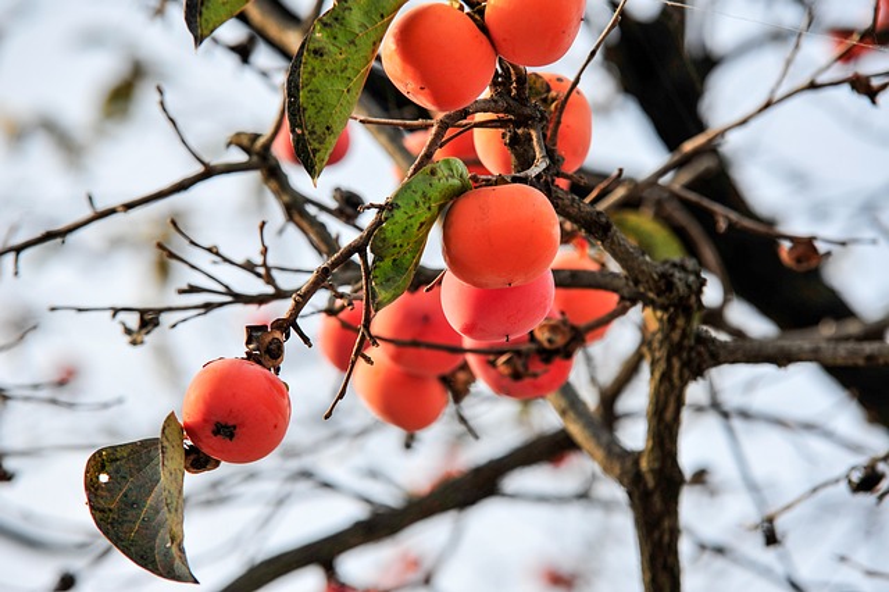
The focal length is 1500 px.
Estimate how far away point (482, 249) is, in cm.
67.7
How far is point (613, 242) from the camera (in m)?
0.798
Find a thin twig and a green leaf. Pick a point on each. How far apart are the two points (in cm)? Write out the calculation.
Thin twig: at (178, 129), depth ≈ 91.1 cm
Green leaf: at (142, 500), depth ≈ 68.4 cm
Gap in the image plane ≈ 19.5 cm
Depth gap = 91.1 - 68.4 = 22.7 cm
Total distance = √(gap in the image plane² + depth gap²) = √(19.5² + 22.7²) = 29.9 cm
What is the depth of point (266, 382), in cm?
70.7
